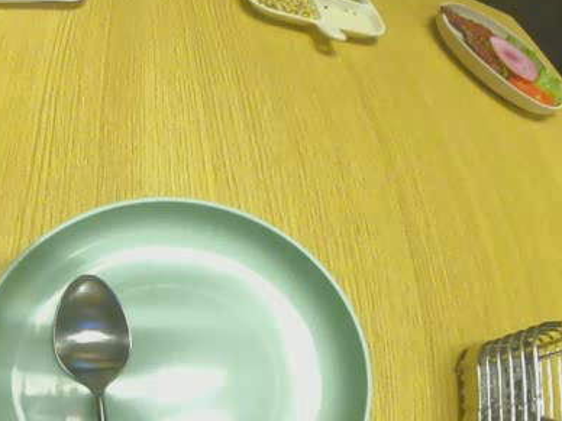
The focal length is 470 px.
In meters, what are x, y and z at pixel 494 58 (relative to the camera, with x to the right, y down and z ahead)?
(0.293, -0.224, 0.525)

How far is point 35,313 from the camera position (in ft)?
0.64

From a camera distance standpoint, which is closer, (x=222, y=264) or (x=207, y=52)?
(x=222, y=264)

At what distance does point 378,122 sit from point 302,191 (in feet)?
0.42

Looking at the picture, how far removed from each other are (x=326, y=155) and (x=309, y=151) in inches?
0.56

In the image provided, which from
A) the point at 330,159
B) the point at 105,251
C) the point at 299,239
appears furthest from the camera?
the point at 330,159

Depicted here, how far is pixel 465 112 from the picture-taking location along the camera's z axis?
46.2 centimetres

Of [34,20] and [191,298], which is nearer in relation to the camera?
[191,298]

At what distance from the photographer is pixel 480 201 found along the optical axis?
1.286 ft

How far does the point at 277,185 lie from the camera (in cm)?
31.4

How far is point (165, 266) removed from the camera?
23.8 centimetres

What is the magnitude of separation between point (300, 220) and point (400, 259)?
8.1cm

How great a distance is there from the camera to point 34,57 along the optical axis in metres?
0.30

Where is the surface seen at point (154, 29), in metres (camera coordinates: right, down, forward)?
(-0.096, -0.179, 0.360)

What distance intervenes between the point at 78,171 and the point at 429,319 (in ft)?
0.84

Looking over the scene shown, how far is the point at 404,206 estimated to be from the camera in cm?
35.2

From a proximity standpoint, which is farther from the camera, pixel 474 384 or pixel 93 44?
pixel 93 44

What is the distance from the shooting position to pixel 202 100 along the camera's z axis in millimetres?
331

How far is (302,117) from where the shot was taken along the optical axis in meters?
0.36

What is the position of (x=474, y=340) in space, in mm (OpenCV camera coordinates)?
(150, 101, 312)

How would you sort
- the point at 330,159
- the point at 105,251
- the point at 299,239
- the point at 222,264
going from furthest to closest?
the point at 330,159, the point at 299,239, the point at 222,264, the point at 105,251

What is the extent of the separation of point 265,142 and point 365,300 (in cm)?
14.1

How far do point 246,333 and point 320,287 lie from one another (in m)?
0.05
